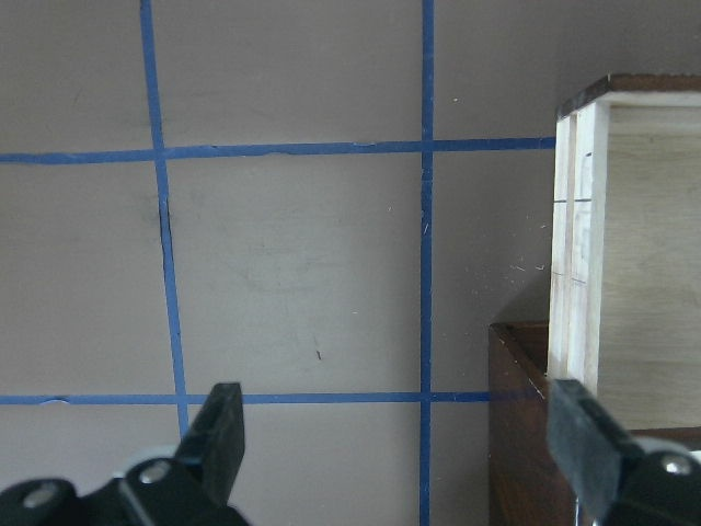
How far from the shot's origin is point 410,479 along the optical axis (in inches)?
20.11

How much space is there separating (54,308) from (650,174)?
20.34 inches

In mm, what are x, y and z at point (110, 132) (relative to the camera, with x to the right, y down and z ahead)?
(-222, -115, 455)

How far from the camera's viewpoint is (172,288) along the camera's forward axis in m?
0.481

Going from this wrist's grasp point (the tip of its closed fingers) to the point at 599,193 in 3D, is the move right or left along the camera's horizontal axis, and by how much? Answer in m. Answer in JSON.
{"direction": "right", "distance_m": 0.127}

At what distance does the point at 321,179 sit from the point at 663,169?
264 mm

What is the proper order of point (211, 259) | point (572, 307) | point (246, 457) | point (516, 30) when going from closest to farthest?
1. point (572, 307)
2. point (516, 30)
3. point (211, 259)
4. point (246, 457)

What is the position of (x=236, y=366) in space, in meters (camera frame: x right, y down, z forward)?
(-0.119, 0.101, 0.493)

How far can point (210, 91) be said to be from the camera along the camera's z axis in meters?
0.446

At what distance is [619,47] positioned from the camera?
43.2cm

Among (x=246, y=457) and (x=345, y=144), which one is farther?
(x=246, y=457)

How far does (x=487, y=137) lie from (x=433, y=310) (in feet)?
0.534

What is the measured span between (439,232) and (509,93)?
0.133 metres

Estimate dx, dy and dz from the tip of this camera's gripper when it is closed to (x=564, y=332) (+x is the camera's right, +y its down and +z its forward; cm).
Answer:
(12.2, 0.8, 17.5)

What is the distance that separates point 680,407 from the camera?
1.167 ft

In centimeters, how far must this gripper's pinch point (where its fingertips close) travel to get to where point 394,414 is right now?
35.7

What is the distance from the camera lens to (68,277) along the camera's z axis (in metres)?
0.481

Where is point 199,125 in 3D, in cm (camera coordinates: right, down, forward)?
(-14.1, -12.0, 45.2)

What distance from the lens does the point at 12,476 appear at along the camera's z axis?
52.3 cm

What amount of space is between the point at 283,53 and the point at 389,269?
0.689ft

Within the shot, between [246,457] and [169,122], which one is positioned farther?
[246,457]

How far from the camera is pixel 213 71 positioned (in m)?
0.443

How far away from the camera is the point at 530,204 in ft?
1.501

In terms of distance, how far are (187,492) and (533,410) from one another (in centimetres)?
30.9

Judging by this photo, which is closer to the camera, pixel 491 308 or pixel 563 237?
pixel 563 237

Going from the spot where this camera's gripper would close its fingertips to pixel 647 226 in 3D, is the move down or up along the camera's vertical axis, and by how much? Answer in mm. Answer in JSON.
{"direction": "up", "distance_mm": 63}

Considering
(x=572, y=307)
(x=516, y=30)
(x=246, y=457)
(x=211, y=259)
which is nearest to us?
(x=572, y=307)
